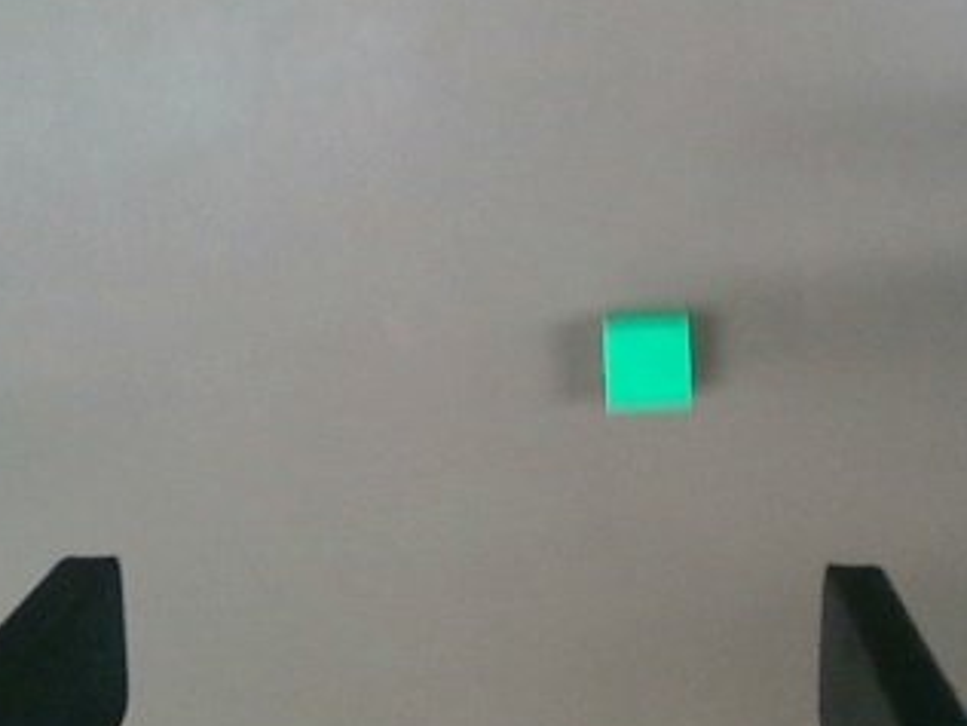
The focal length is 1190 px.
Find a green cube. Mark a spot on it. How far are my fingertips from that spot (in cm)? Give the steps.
Where the fingertips would meet: pixel (473, 639), depth ≈ 16.4 cm
Green cube: pixel (650, 353), depth ≈ 48.6 cm
Ahead = object depth - fingertip depth = 48.6 - 16.4 = 32.2 cm
Right of the fingertips ≈ 5.2 cm
Down from the fingertips ≈ 0.4 cm
Total distance = √(ahead² + right² + down²) = √(32.2² + 5.2² + 0.4²) = 32.6 cm
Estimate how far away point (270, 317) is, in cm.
50.7
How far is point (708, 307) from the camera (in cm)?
50.3
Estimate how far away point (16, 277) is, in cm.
51.0
